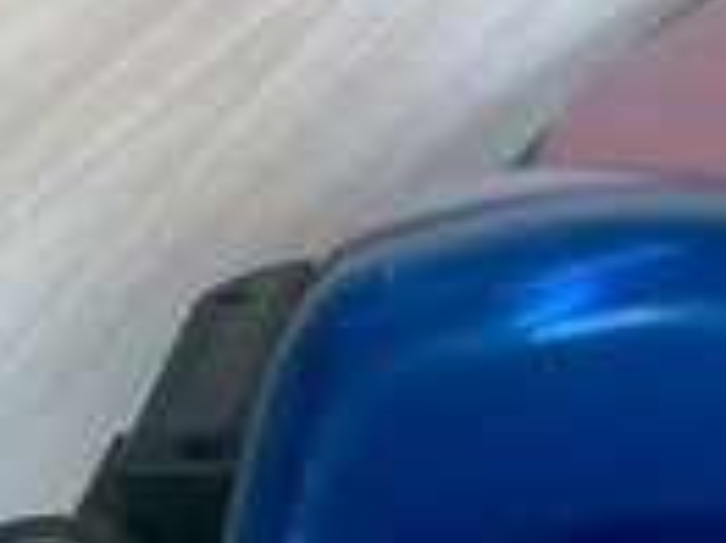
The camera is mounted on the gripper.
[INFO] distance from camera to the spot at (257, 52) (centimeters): 21.9
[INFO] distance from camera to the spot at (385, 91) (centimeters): 21.6
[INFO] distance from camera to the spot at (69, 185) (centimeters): 21.4
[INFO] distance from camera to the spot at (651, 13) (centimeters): 21.7
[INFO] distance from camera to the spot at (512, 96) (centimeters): 21.5
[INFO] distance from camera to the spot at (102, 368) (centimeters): 20.6
